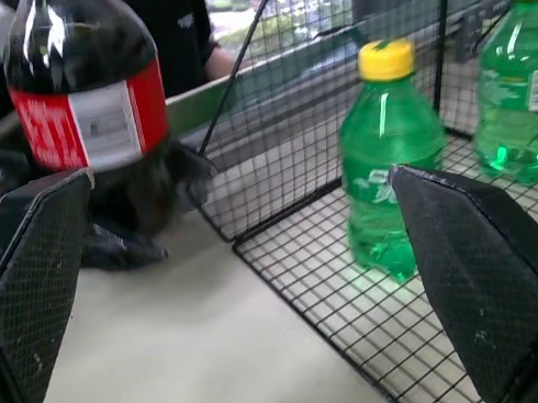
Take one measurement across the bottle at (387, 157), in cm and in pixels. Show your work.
Real span ≈ 15.1 cm
Opposite edges: (362, 266), (414, 49)
Span in pixels = √((414 − 362)² + (266 − 49)²) = 223 px
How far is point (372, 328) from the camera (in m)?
0.259
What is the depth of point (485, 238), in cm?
6.9
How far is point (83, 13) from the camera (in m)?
0.169
